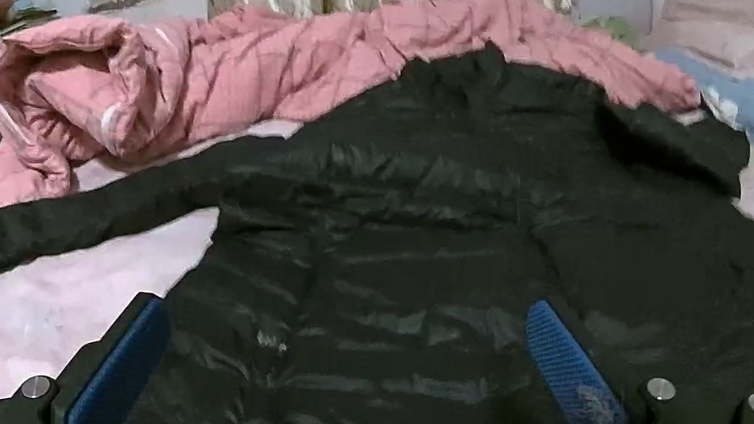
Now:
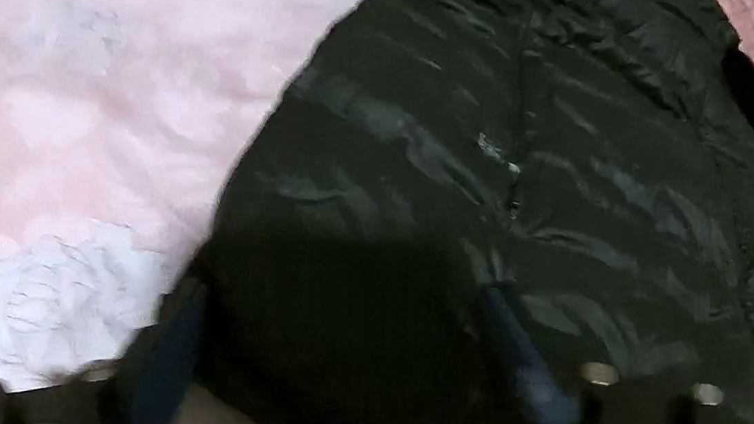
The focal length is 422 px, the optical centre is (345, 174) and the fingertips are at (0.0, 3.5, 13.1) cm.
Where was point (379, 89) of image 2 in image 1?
[180, 323]
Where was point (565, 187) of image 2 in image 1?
[317, 346]
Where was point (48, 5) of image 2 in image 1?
[22, 308]
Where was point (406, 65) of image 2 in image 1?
[205, 305]
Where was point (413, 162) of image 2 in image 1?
[197, 361]
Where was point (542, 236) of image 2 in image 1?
[289, 383]
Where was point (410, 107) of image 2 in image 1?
[200, 331]
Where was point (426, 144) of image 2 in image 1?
[206, 349]
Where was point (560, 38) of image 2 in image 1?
[353, 226]
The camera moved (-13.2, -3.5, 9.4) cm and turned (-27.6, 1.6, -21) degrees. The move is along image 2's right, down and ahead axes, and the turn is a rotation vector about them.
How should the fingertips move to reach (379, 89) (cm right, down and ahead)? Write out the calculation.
Match in image 1: (180, 323)
Lens distortion: too large to triangulate
Depth ≈ 16.1 cm
Right of the camera = (x − centre x) × depth ÷ focal length = (379 − 345) × 16.1 ÷ 422 = 1.3 cm
Down from the camera = (y − centre y) × depth ÷ focal length = (89 − 174) × 16.1 ÷ 422 = -3.2 cm
Offset = (right, down, depth) − fingertips = (1.3, -3.2, 16.1) − (0.0, 3.5, 13.1) = (1.3, -6.7, 3.0) cm
Is that point where the fingertips would close? no
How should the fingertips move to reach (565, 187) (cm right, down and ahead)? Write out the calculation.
Match in image 1: (317, 346)
Lens distortion: too large to triangulate
Depth ≈ 16.3 cm
Right of the camera ≈ 9.4 cm
Down from the camera ≈ 0.6 cm
Offset = (right, down, depth) − fingertips = (9.4, 0.6, 16.3) − (0.0, 3.5, 13.1) = (9.4, -2.9, 3.2) cm
Is that point where the fingertips would close? no
